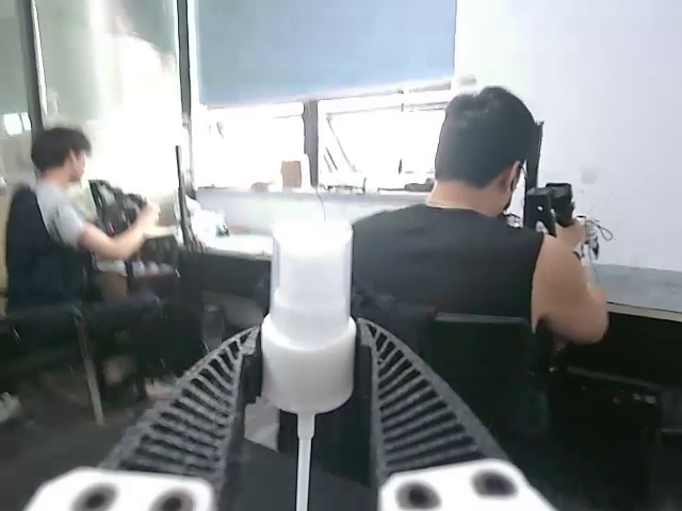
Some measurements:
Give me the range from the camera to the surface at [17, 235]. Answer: 1.73 m
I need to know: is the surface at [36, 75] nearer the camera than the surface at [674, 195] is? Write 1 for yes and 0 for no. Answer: 0
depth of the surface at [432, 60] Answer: 2.35 m
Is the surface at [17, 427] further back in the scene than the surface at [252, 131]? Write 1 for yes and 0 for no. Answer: 0
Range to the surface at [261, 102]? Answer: 2.94 m
